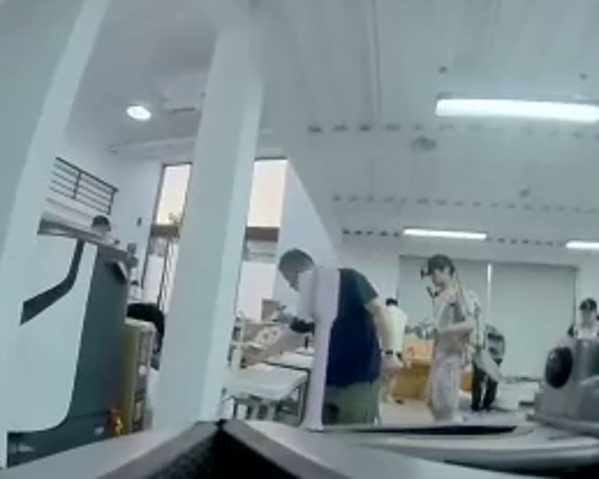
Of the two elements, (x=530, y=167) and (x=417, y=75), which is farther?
(x=530, y=167)

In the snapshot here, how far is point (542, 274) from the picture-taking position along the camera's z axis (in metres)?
4.892

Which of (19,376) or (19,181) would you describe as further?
(19,376)

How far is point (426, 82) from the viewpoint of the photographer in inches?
97.69

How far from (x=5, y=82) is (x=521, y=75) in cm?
295.1

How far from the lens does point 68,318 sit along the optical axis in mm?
1110

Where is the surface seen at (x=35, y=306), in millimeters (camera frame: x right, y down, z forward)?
(-915, 232, 984)

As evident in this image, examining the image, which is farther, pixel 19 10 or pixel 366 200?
pixel 366 200

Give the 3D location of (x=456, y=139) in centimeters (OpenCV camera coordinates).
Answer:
(146.6, -91.4, 317.6)

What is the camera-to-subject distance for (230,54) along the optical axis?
1737 millimetres

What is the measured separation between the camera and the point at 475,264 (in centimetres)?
512.0

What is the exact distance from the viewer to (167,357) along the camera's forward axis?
137.8 centimetres

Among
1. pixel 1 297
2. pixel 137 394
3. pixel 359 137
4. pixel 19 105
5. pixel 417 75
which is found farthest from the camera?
pixel 359 137

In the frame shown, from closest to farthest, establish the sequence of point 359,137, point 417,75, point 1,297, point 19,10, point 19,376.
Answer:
1. point 1,297
2. point 19,376
3. point 19,10
4. point 417,75
5. point 359,137

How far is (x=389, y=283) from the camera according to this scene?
16.233 ft

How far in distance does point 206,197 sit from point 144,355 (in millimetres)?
864

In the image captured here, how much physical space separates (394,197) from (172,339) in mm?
3764

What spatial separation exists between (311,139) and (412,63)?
130.0 centimetres

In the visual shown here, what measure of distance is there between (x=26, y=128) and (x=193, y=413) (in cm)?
123.3

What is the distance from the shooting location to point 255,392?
1.530 metres

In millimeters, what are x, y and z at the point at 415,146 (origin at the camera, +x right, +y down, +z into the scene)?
(905, -714, 2706)

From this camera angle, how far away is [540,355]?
4.653 m

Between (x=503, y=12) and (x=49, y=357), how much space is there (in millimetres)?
2848
